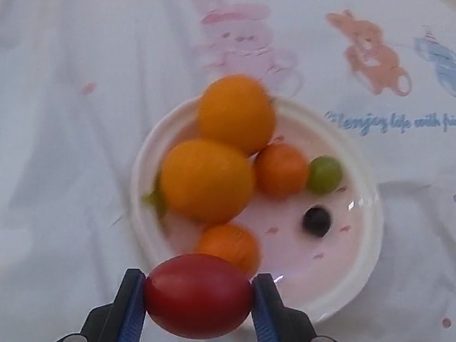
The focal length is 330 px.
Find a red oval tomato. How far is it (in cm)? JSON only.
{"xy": [198, 303], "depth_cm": 10.7}
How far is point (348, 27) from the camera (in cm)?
35.4
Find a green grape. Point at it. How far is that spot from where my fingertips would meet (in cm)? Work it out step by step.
Where the fingertips would meet: at (196, 284), depth ≈ 13.1 cm
Green grape: at (324, 174), depth ≈ 25.4 cm
Forward = object depth - fingertip depth = 25.4 - 13.1 = 12.3 cm
Right of the fingertips ≈ 10.2 cm
Down from the fingertips ≈ -5.3 cm
Straight-line distance = sqrt(forward^2 + right^2 + down^2) = sqrt(12.3^2 + 10.2^2 + (-5.3)^2) = 16.8 cm
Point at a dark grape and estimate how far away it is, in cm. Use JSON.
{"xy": [315, 221], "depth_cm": 24.6}
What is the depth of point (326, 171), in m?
0.254
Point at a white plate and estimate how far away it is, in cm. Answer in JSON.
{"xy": [367, 186], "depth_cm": 25.6}
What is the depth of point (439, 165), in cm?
29.4
